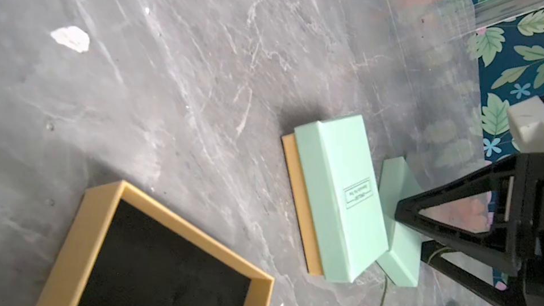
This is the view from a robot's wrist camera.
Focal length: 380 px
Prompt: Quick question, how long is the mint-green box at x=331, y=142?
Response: about 3.0 inches

